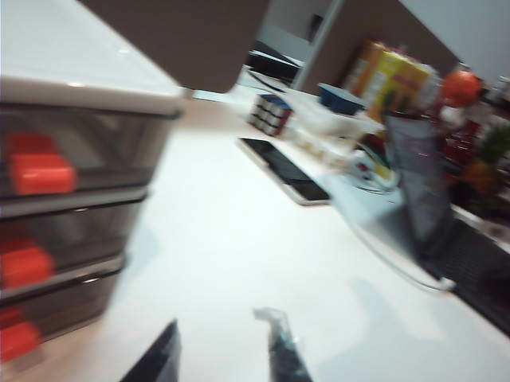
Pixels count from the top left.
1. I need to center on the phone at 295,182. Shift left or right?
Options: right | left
right
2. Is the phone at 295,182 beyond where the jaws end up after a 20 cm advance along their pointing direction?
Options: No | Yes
Yes
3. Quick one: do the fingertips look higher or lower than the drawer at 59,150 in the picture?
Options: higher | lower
lower
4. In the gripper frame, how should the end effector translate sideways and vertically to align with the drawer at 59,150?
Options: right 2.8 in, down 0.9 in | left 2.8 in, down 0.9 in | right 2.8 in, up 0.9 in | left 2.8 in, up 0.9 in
left 2.8 in, up 0.9 in
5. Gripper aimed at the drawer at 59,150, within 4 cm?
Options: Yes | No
No
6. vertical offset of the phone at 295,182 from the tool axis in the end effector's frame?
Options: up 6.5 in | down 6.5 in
down 6.5 in
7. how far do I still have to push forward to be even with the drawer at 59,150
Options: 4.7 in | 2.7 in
2.7 in
